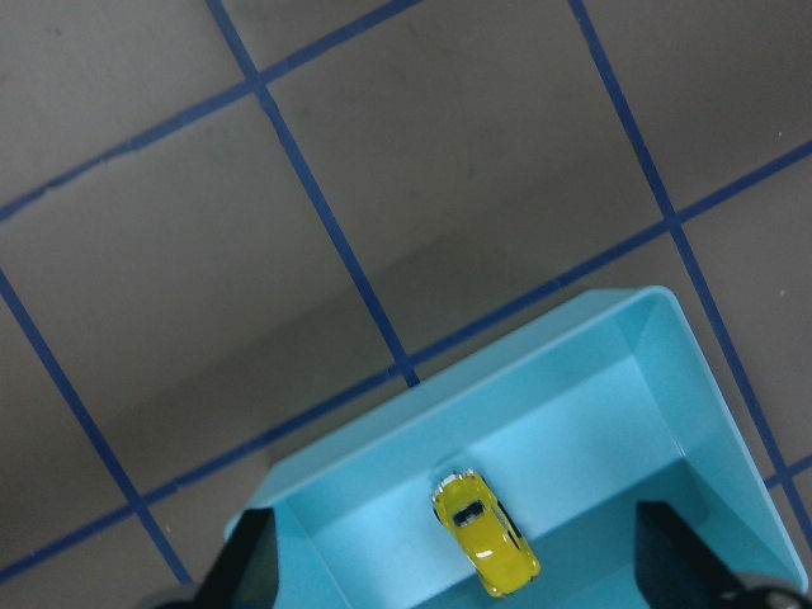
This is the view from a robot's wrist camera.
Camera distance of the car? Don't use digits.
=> forty-five centimetres
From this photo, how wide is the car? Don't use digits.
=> four centimetres
